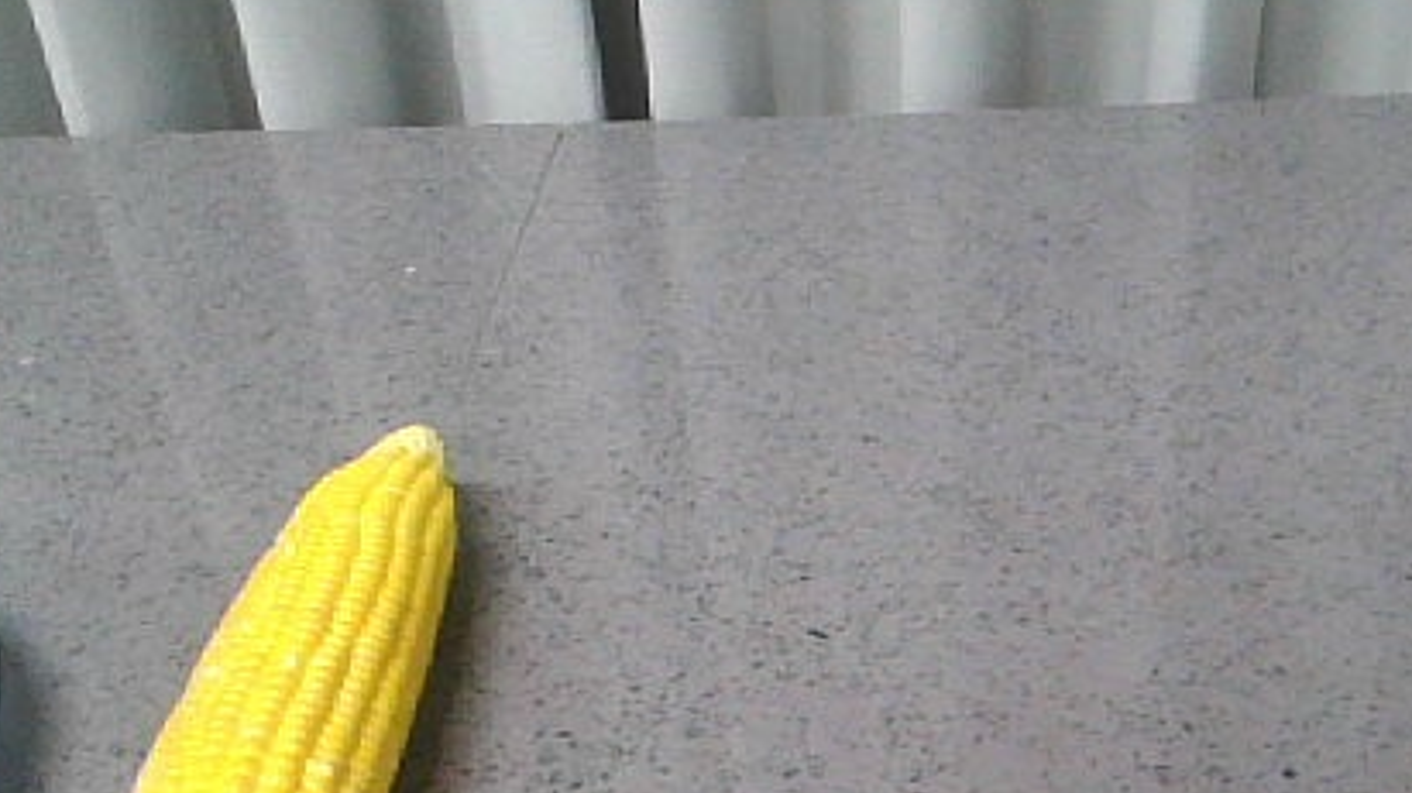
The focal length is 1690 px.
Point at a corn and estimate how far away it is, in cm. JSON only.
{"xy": [300, 705], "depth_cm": 36.5}
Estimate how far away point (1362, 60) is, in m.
0.77
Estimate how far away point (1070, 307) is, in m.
0.59
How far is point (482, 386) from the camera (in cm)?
56.4
